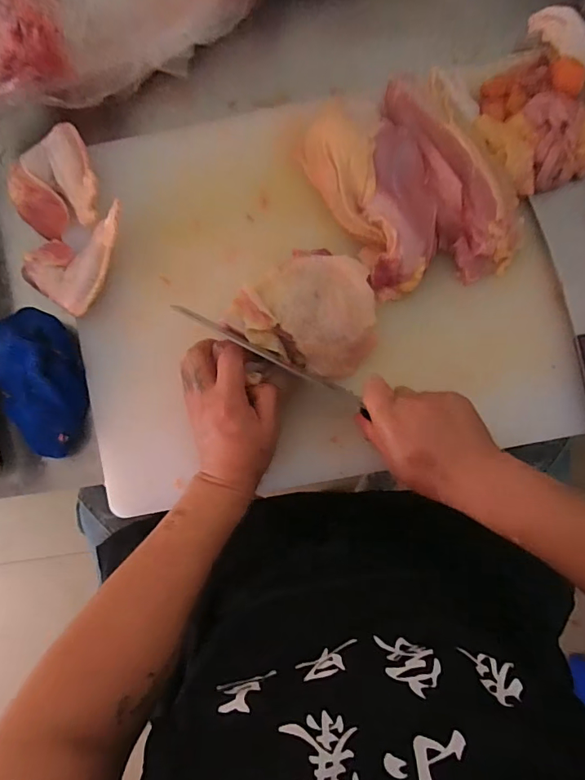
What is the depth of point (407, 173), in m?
0.43
